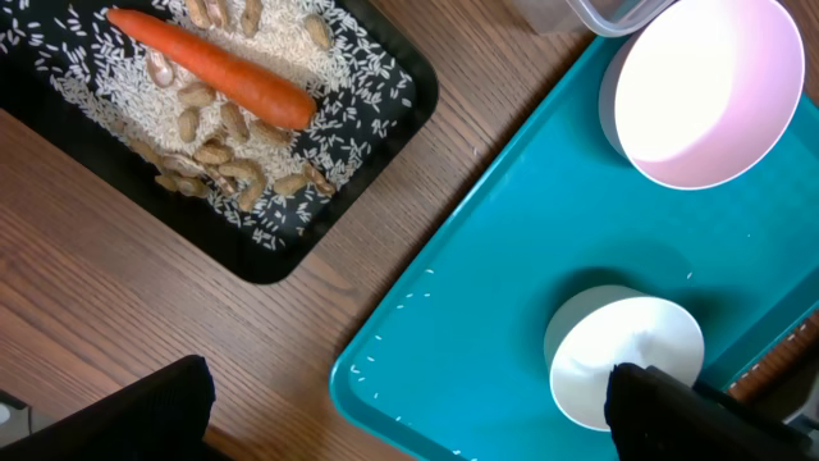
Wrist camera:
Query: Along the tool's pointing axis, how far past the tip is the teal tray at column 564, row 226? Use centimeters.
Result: 22 cm
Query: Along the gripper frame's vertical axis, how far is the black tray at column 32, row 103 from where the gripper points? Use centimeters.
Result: up: 3 cm
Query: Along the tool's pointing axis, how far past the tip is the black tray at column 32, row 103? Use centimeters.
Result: 20 cm
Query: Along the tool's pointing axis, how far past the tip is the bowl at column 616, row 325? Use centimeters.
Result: 20 cm
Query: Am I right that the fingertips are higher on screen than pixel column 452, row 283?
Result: no
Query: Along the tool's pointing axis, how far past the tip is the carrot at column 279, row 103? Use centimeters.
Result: 20 cm
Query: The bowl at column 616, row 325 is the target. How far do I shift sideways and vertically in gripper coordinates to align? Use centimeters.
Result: right: 17 cm, down: 15 cm
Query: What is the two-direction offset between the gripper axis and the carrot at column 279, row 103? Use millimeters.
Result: left: 81 mm, up: 30 mm
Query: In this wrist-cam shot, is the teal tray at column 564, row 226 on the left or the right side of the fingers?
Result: right
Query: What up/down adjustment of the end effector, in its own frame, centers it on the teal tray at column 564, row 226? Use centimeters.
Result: down: 7 cm
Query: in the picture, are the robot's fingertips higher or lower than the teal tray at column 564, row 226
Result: lower
